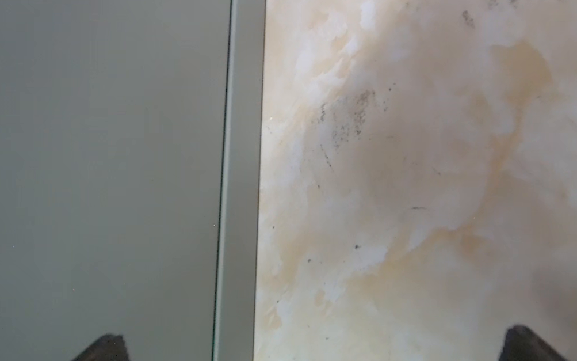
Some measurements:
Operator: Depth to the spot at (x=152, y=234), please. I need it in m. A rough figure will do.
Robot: 0.16
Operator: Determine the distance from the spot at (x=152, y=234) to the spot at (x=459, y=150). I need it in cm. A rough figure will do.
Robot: 12
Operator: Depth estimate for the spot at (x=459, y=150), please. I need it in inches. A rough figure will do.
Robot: 5
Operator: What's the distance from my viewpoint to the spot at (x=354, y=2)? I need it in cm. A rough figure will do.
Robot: 16
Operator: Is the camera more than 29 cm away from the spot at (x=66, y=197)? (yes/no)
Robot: No.
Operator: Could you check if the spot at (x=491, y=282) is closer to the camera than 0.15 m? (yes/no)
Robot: Yes.
